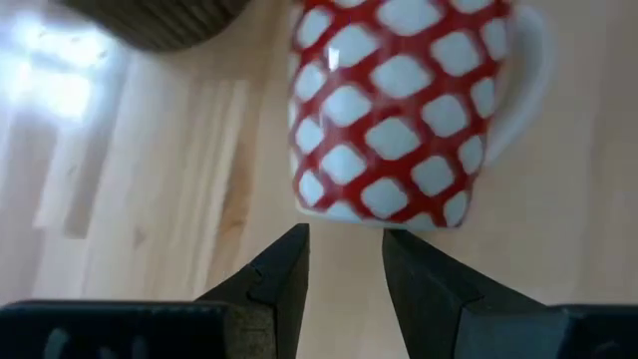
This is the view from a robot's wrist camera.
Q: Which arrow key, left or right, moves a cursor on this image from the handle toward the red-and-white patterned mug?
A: Left
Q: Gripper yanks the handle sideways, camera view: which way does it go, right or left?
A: Left
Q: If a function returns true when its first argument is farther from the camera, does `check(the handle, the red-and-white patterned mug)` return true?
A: Yes
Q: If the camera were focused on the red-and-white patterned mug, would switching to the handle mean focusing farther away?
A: Yes
